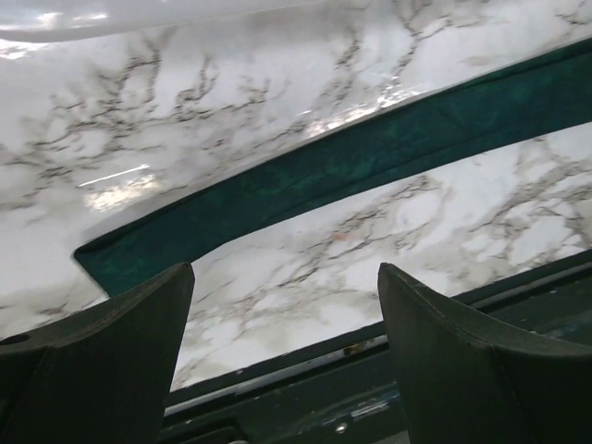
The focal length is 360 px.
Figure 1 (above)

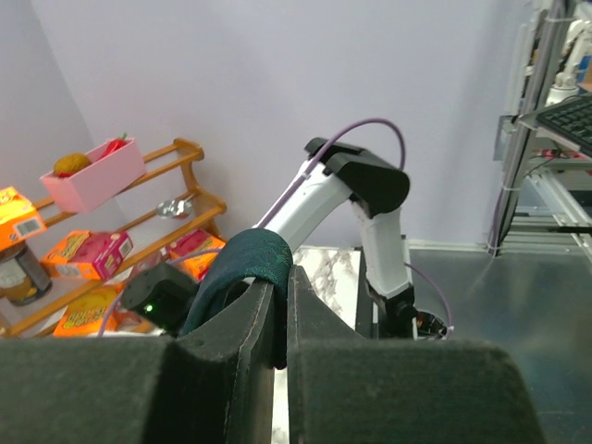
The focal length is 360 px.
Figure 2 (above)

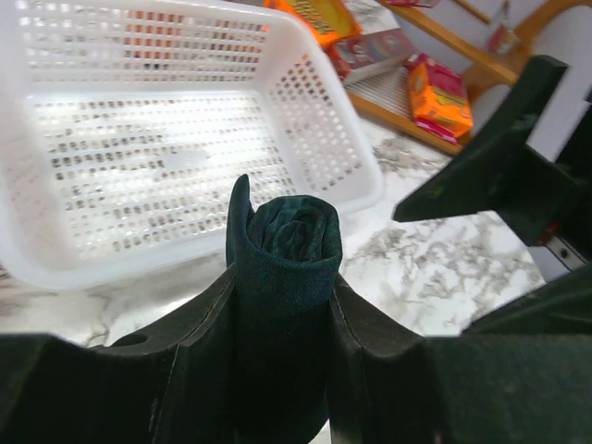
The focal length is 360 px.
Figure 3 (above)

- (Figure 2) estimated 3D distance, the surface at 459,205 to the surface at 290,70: 529 millimetres
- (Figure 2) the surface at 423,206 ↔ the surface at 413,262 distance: 149 millimetres
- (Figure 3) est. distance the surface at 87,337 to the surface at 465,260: 539 millimetres
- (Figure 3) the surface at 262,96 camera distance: 501 millimetres
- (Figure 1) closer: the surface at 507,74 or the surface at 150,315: The surface at 150,315
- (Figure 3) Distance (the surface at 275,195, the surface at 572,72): 580 millimetres
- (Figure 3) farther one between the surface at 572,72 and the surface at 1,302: The surface at 572,72
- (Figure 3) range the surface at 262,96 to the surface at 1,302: 373 millimetres
